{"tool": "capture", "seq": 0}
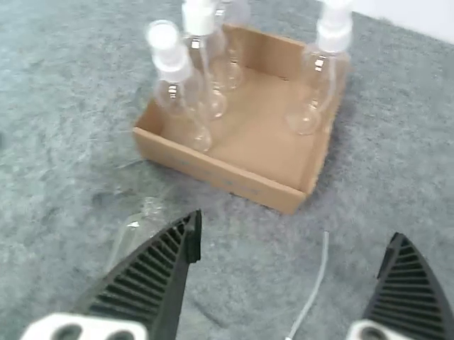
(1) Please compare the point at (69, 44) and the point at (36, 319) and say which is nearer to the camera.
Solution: point at (36, 319)
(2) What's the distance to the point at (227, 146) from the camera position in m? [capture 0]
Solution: 0.324
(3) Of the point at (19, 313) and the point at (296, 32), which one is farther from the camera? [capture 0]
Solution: point at (296, 32)
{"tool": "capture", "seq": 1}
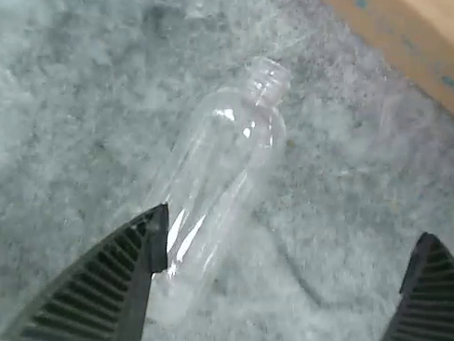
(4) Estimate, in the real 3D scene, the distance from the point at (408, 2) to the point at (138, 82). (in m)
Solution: 0.114
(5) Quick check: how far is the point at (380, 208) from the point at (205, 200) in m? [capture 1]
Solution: 0.083
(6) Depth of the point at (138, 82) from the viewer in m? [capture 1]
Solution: 0.191
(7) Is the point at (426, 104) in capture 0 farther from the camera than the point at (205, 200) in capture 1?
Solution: yep
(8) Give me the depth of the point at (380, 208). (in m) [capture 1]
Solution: 0.203
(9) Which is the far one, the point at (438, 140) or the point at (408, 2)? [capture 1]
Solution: point at (438, 140)
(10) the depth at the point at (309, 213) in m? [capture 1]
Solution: 0.203
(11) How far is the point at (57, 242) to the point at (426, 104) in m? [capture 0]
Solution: 0.398
